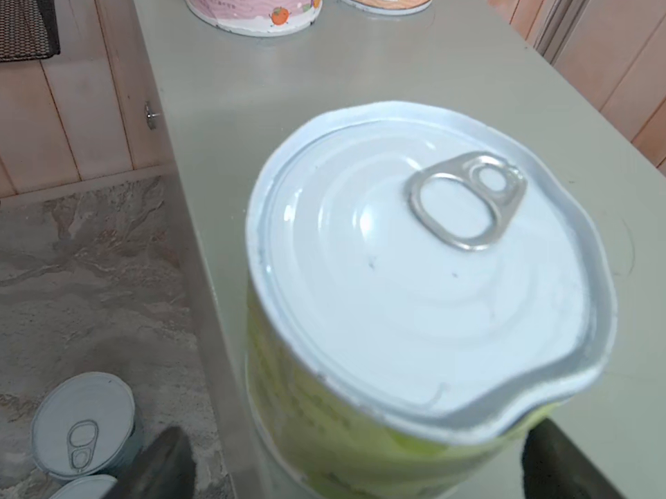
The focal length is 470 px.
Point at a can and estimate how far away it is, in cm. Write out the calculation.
Position in the image: (432, 288)
Edge pixels: (278, 146), (514, 441)
Span in the image = √((514 - 278)² + (441 - 146)²) = 378 px
Actual span ≈ 6.7 cm
Distance from the camera = focal length · actual span / span in the image = 470 · 6.7 / 378 = 8.3 cm
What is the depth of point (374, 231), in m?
0.091
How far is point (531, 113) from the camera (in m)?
0.237
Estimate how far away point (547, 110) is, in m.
0.240
